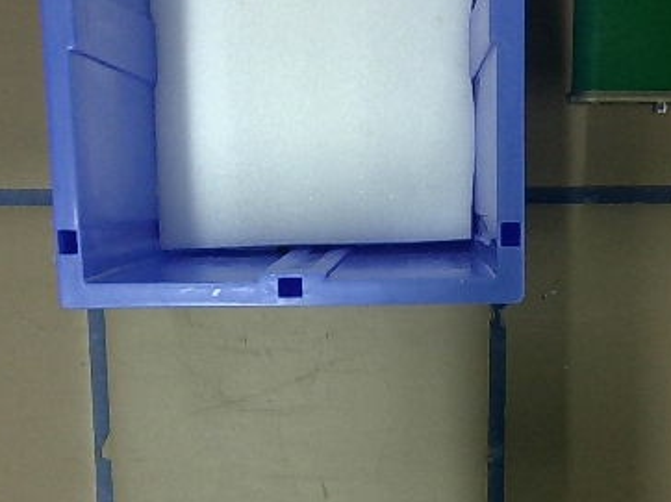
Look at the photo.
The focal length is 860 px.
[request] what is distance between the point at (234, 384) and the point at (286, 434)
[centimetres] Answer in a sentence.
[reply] My estimate is 4.3 cm.
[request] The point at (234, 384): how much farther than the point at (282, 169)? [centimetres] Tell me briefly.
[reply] 8.6 cm farther.
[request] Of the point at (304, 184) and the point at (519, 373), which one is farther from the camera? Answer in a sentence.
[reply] My answer is the point at (519, 373).
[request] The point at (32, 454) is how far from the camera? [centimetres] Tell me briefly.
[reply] Roughly 53.5 cm from the viewpoint.
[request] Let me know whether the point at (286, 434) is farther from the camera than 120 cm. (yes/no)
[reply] no
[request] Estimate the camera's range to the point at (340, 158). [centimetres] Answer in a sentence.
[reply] The point at (340, 158) sits about 42.8 cm away.
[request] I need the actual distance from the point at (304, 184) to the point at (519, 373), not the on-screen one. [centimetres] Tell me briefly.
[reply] Best guess: 17.6 cm.
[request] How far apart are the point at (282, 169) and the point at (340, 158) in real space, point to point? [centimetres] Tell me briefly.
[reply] Roughly 2.9 cm in a straight line.
